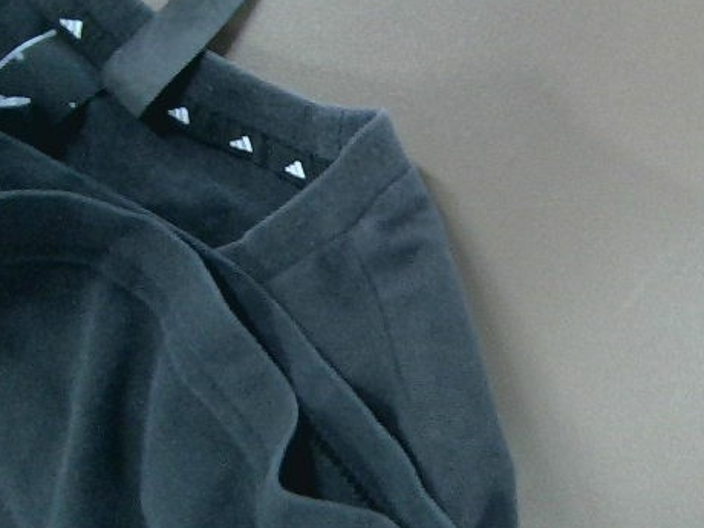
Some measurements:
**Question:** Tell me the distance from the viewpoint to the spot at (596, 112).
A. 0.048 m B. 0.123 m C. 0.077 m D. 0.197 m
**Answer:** D.

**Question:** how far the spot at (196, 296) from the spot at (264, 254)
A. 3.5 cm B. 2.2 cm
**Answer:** B.

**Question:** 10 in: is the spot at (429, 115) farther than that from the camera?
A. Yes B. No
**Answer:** B.

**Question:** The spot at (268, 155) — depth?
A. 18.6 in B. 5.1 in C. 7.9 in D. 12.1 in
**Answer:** C.

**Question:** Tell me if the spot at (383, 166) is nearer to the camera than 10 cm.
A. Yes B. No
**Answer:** B.

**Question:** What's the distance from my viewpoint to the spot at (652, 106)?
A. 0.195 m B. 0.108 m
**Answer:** A.

